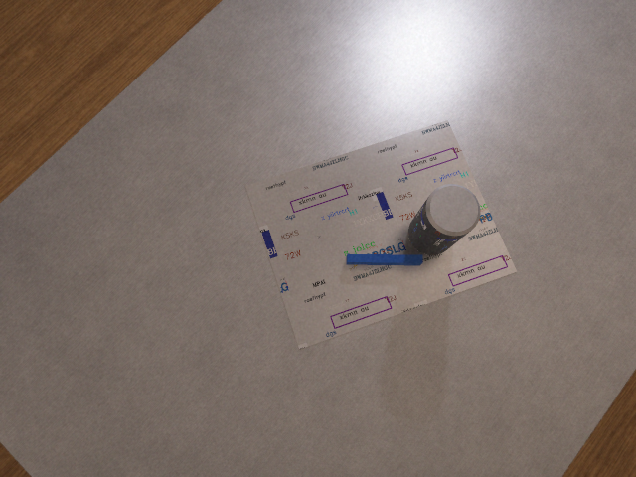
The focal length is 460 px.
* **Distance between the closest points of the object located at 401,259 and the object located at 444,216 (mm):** 7
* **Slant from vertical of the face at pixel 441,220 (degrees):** 88
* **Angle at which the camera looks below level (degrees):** 76
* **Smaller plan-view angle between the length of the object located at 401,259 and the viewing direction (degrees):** 89
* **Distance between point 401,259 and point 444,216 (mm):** 113
